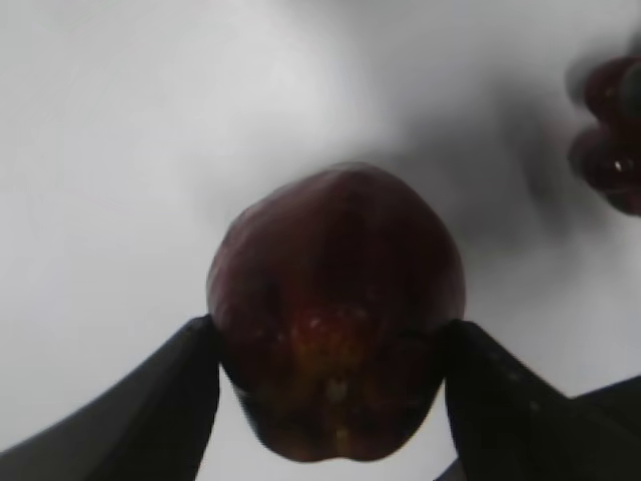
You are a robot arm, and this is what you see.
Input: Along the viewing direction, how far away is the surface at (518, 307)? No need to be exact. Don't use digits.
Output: one hundred ninety-one millimetres
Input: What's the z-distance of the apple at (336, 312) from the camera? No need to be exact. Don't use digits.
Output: ninety-eight millimetres
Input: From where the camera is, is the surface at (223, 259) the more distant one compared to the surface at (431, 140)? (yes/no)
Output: no
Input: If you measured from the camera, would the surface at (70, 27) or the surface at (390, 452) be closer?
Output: the surface at (390, 452)
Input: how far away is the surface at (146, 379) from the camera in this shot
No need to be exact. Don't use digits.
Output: ninety millimetres
